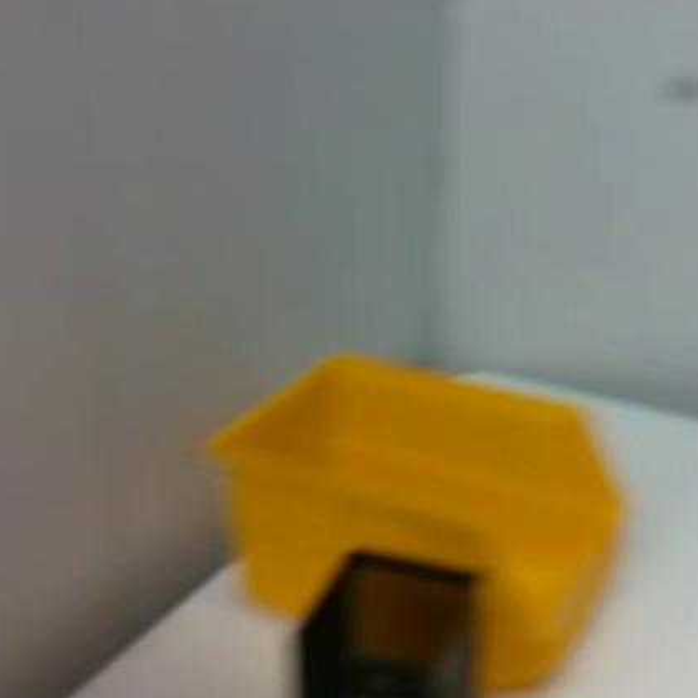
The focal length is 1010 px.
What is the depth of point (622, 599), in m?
0.63
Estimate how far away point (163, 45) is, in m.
0.58
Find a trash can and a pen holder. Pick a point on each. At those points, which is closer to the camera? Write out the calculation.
Trash can: at (426, 473), depth ≈ 67.4 cm
Pen holder: at (387, 640), depth ≈ 51.9 cm
Compare the depths: 51.9 < 67.4
Closer to the camera: pen holder
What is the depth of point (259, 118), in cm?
66.4
